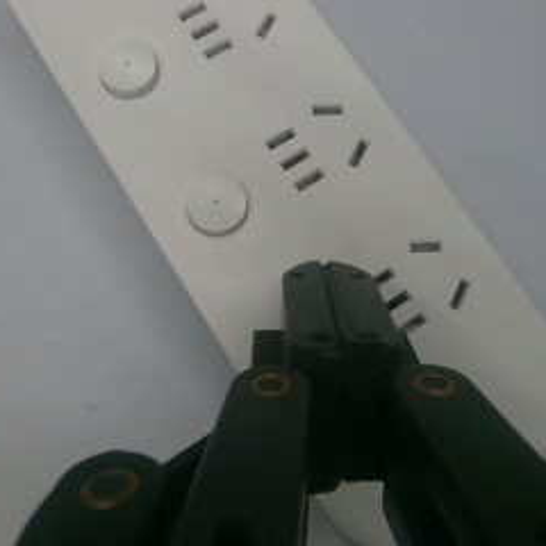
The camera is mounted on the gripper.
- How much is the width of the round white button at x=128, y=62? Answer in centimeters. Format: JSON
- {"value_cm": 1.4}
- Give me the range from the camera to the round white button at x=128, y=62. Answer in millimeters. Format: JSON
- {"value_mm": 120}
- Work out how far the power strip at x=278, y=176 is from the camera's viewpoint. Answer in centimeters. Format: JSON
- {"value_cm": 11.8}
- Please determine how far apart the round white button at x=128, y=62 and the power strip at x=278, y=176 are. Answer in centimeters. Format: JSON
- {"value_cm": 4.6}
